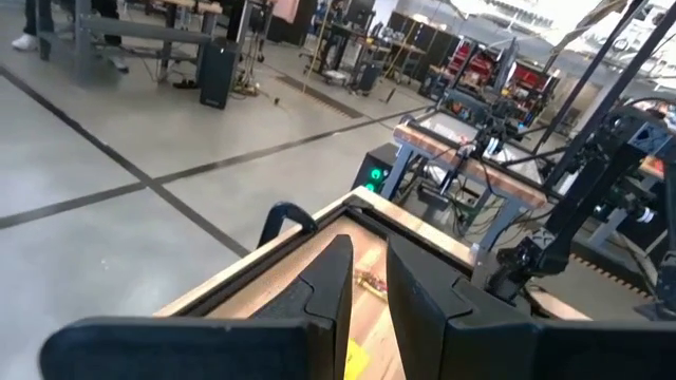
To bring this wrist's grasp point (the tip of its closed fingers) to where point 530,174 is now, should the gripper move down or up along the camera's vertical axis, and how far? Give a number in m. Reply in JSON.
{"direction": "up", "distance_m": 0.106}

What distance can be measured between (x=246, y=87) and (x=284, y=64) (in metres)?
1.94

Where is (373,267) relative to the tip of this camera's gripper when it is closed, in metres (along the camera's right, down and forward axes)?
(0.054, 0.125, 0.547)

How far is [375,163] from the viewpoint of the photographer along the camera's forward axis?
2290mm

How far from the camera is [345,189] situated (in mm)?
2911

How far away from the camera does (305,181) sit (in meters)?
2.80

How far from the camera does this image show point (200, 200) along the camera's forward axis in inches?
83.08

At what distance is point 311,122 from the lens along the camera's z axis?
4051 millimetres

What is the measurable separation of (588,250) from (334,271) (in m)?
4.02

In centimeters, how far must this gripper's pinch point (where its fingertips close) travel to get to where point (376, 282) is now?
52.8

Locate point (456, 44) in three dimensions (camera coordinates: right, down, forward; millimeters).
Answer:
(1909, -2421, 5566)

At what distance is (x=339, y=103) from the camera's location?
16.893ft

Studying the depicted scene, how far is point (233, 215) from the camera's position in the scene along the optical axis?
209.2 cm

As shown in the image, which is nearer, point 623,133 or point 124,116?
point 623,133

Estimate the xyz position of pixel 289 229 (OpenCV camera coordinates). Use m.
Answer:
(-0.096, 0.071, 0.657)

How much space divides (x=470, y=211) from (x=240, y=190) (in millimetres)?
1708

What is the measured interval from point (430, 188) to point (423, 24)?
3.96 metres

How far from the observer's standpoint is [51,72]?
2882 mm

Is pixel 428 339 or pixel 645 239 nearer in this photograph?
pixel 428 339

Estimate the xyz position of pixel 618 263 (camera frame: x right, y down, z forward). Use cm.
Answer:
(262.8, 66.8, 319.4)

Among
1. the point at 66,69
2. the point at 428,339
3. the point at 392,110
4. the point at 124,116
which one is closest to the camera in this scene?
the point at 428,339

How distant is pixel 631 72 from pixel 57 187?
2719 millimetres

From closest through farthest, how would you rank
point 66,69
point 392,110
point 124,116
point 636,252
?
1. point 124,116
2. point 66,69
3. point 636,252
4. point 392,110

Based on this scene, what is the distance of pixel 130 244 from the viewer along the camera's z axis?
1.61 meters

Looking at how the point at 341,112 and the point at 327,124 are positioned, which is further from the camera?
the point at 341,112

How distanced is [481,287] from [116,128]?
2729 millimetres

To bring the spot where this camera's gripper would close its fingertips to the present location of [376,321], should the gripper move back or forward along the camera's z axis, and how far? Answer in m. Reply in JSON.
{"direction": "forward", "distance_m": 0.431}
